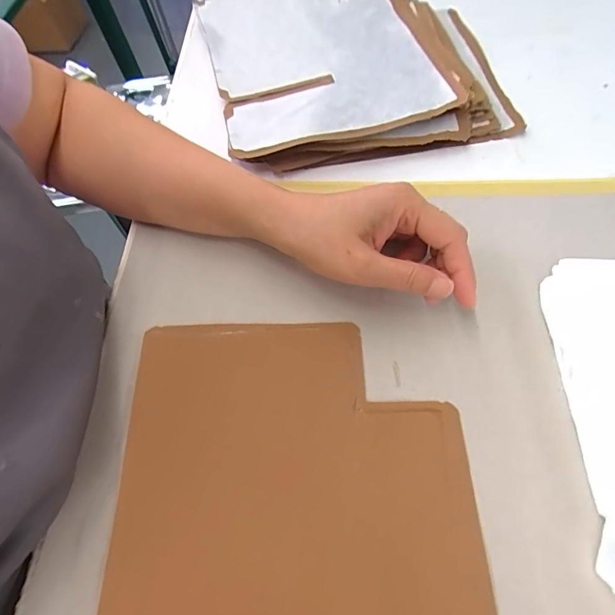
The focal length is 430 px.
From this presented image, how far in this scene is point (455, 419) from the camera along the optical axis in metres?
0.252

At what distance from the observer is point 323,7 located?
423 millimetres

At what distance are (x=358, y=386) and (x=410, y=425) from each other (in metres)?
0.037

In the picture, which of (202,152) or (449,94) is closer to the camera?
(202,152)

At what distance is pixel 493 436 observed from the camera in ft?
0.818

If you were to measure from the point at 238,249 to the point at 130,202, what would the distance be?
0.083m

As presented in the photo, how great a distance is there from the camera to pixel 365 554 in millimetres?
220

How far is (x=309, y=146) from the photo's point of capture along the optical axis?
13.15 inches

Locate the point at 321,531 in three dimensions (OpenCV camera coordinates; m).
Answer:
(0.007, 0.118, 0.229)

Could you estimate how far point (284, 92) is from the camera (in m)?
0.358

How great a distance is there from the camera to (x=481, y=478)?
0.241m

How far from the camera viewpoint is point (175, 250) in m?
0.317

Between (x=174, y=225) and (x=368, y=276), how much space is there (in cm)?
14.8

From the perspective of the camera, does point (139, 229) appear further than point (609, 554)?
Yes

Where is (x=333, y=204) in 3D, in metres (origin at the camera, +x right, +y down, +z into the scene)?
(0.016, -0.063, 0.261)

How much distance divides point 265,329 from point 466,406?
0.131m

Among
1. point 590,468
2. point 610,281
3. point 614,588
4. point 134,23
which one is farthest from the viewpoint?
point 134,23

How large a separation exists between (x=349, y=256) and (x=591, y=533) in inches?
7.38

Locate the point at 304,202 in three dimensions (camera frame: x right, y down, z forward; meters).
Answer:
(-0.002, -0.067, 0.268)

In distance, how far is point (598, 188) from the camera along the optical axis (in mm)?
323

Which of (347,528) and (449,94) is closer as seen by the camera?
(347,528)

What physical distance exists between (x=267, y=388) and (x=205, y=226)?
12.1 centimetres

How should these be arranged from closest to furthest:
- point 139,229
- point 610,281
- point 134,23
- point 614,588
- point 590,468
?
point 614,588
point 590,468
point 610,281
point 139,229
point 134,23
